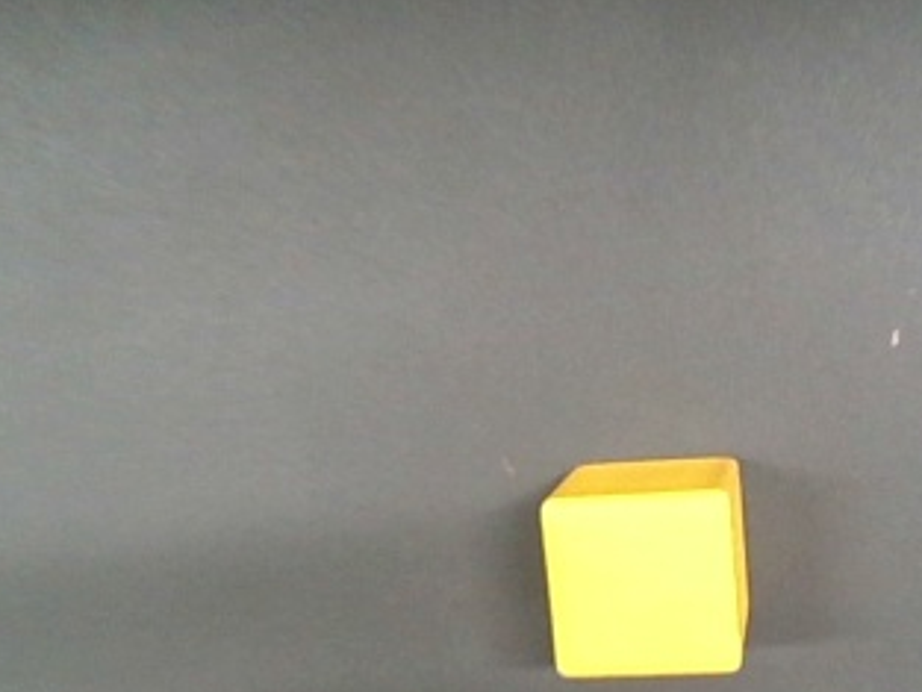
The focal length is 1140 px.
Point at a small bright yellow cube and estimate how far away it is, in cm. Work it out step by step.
Location: (643, 537)
Endpoints: (550, 572), (744, 564)
Span in pixels = √((744 − 550)² + (572 − 564)²) = 194 px
Physical span ≈ 5.1 cm
Depth = focal length × physical span / span in pixels = 1140 × 5.1 / 194 = 30.0 cm
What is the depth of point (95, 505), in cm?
34.9
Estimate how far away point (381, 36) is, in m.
0.327
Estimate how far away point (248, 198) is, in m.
0.334
